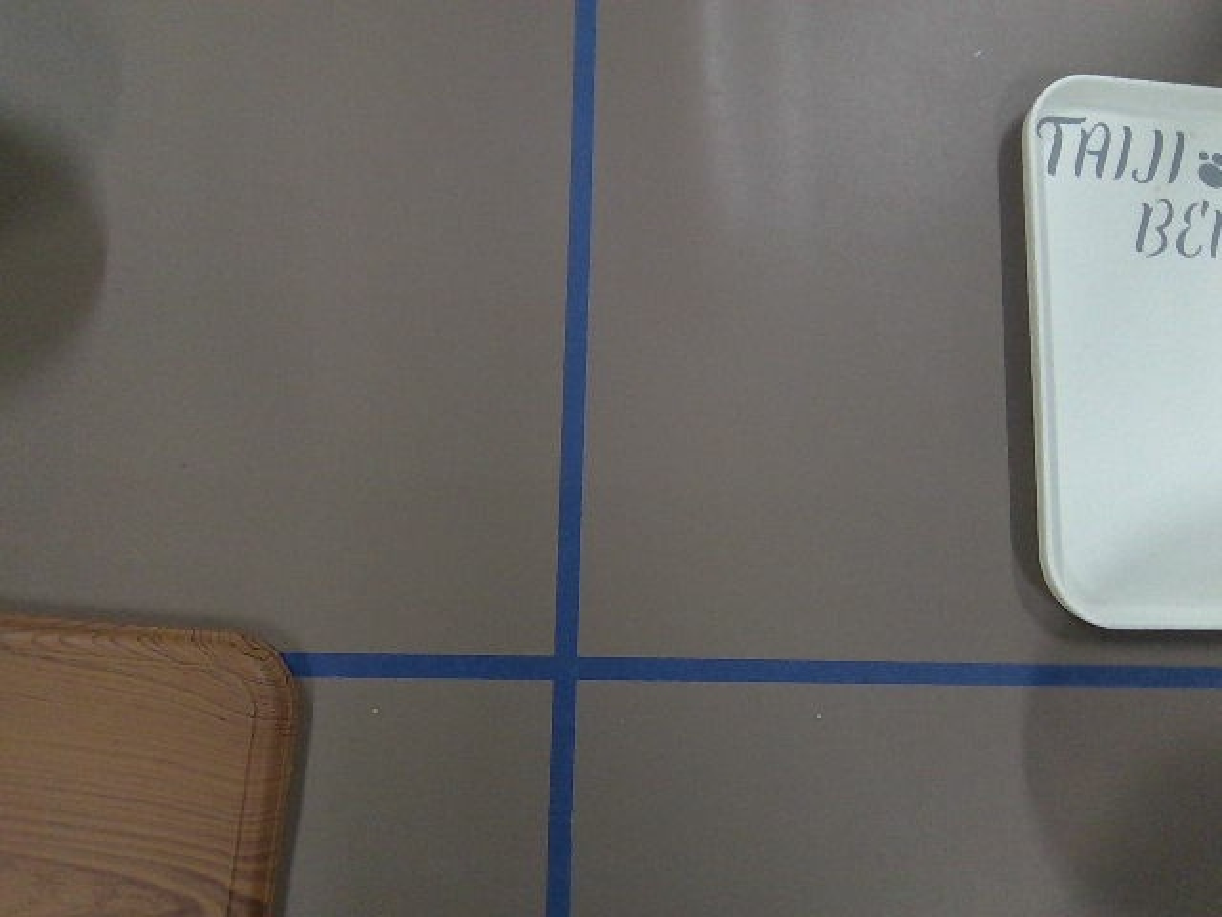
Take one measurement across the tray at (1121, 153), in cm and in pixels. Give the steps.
Physical size ≈ 26.8 cm
Edge pixels: (1122, 81), (1122, 627)
Apparent size = 627 - 81 = 546 px
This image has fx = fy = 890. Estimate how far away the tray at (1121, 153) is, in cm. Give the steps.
Distance from the camera = focal length * physical size / apparent size = 890 * 26.8 / 546 = 43.7 cm
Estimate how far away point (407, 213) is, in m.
0.400
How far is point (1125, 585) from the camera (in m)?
0.412
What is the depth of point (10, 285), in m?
0.376
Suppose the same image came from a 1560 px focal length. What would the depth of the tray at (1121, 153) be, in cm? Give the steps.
Distance from the camera = focal length * physical size / apparent size = 1560 * 26.8 / 546 = 76.6 cm
